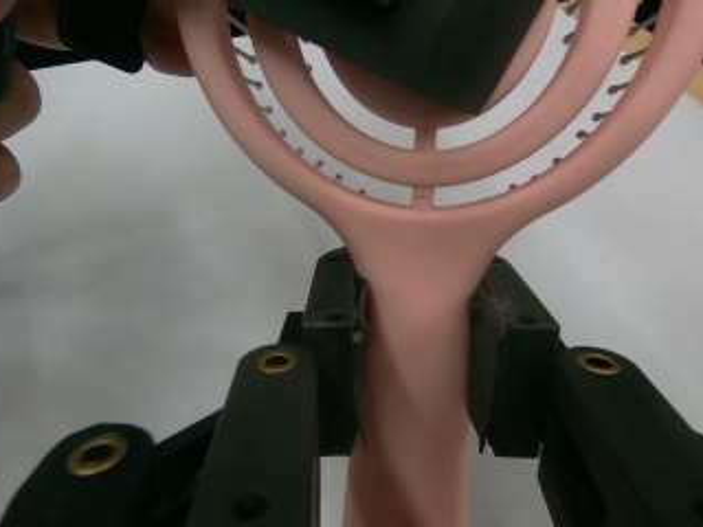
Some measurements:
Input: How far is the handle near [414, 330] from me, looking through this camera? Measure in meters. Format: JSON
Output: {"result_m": 0.077}
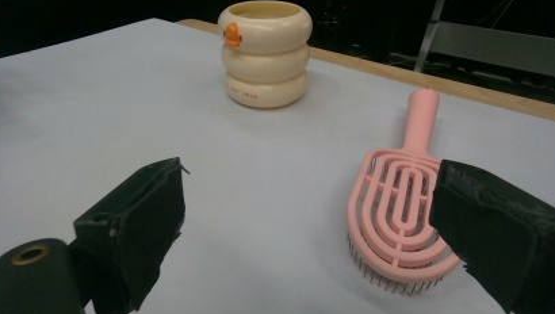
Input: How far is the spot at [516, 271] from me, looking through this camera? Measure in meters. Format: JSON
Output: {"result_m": 0.062}
